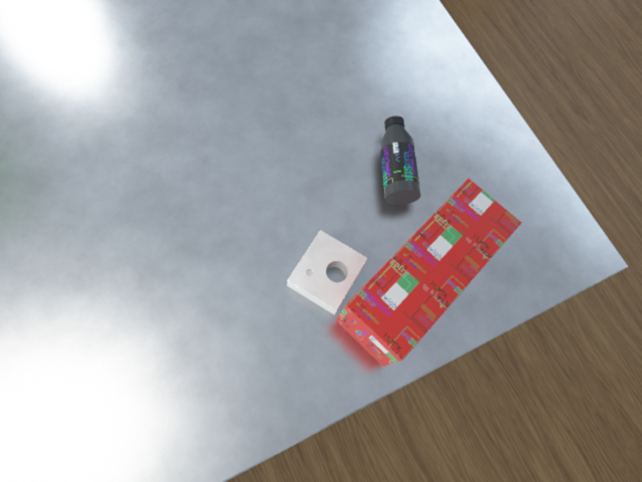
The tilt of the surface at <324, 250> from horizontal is 0 degrees.
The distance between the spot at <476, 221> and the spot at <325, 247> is 0.197 meters.
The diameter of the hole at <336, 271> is 0.030 meters.
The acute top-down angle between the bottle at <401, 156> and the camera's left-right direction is 88 degrees.
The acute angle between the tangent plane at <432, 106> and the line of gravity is 90 degrees.
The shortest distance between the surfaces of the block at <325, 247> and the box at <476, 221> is 0.006 meters.
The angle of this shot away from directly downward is 20 degrees.
